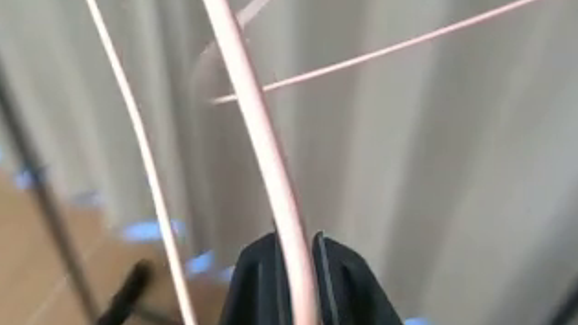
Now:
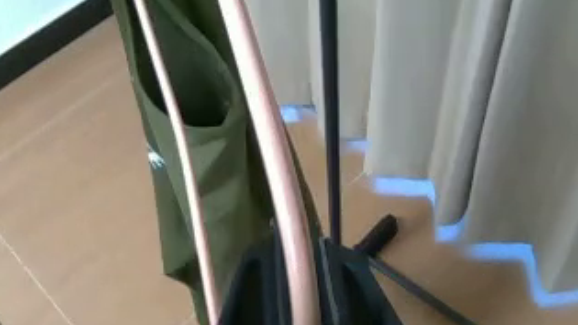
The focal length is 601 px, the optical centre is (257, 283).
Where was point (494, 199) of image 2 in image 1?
[225, 226]
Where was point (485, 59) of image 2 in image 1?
[175, 104]
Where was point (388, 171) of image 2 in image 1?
[130, 218]
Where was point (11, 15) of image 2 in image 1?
out of view
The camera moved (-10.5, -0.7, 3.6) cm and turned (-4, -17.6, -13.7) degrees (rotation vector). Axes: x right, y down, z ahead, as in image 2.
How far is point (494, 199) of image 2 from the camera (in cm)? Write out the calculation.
In image 1: (225, 226)
Lens distortion: small
Without the rotation = (225, 226) rotated by (4, 17.6, 13.7) degrees = (432, 197)
Disparity in x = 432 - 494 = -62 px
Pixels from centre = 432 - 257 = 175 px
Depth = (focal length * move right - pixels from centre * move ahead) / disparity = (601 * (-10.5) - 175 * 3.6) / (-62) = (-6310.5 - 630) / (-62) = -6940.5 / (-62) = 111.9 cm
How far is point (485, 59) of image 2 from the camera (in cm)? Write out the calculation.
In image 1: (175, 104)
Lens distortion: small
Without the rotation = (175, 104) rotated by (4, 17.6, 13.7) degrees = (412, 61)
Disparity in x = 412 - 485 = -73 px
Pixels from centre = 412 - 257 = 155 px
Depth = (focal length * move right - pixels from centre * move ahead) / disparity = (601 * (-10.5) - 155 * 3.6) / (-73) = (-6310.5 - 558) / (-73) = -6868.5 / (-73) = 94.1 cm
